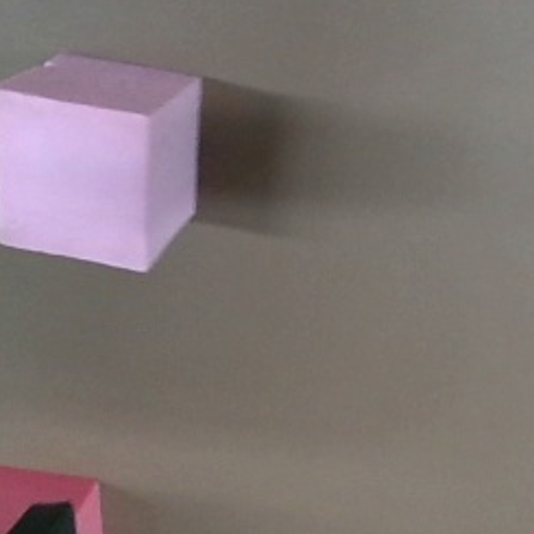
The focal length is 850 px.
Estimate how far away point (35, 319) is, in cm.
40.6
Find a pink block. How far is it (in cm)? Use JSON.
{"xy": [96, 138], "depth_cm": 29.9}
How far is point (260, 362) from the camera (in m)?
0.400
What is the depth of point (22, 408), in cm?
42.8
